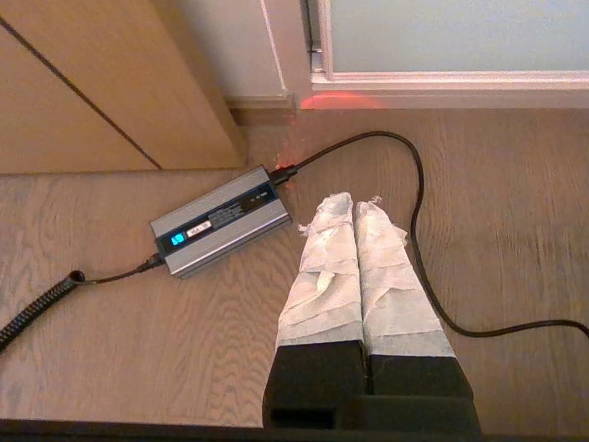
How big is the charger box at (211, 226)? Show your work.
True size ≈ 22.6 cm
Opposite edges: (159, 254), (277, 192)
Size in pixels = sqrt((277 - 159)^2 + (254 - 192)^2) = 133 px
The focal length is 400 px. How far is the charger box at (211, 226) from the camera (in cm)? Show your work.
Distance = focal length * true size / size in pixels = 400 * 22.6 / 133 = 68.0 cm
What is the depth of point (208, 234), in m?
0.682
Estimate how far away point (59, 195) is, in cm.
78.3
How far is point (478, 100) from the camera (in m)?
0.746
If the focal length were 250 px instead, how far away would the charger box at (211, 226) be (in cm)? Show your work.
Distance = focal length * true size / size in pixels = 250 * 22.6 / 133 = 42.5 cm
